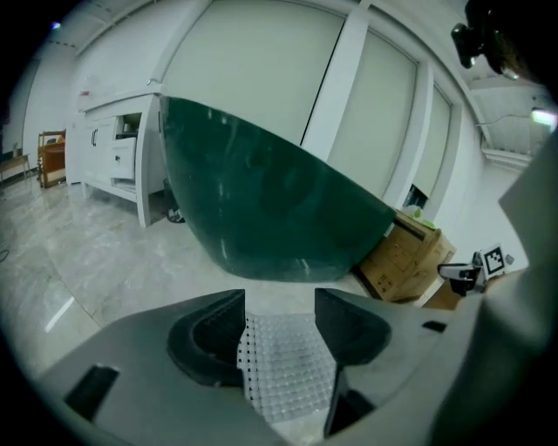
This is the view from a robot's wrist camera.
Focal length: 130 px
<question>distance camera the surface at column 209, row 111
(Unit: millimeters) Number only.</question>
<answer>220</answer>
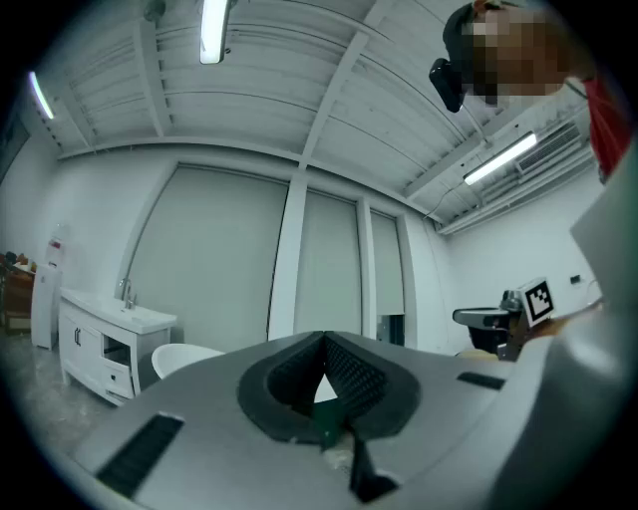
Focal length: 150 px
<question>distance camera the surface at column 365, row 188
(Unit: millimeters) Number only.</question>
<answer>2061</answer>
